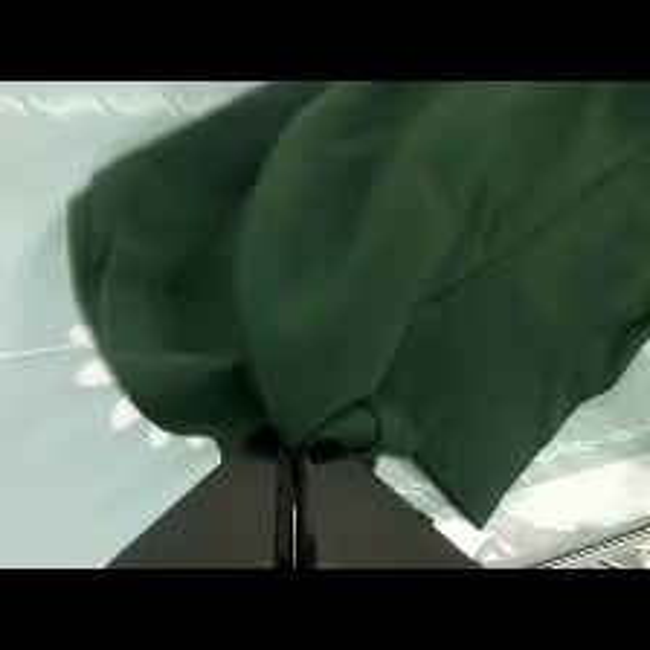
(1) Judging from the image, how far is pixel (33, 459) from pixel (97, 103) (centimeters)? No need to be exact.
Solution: 17 centimeters
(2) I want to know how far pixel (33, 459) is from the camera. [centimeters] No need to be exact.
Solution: 32 centimeters
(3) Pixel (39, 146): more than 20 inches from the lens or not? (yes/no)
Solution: no
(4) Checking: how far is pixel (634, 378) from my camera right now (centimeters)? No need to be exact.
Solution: 48 centimeters
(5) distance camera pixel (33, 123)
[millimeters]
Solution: 315 millimeters
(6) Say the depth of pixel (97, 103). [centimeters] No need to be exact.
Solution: 33 centimeters
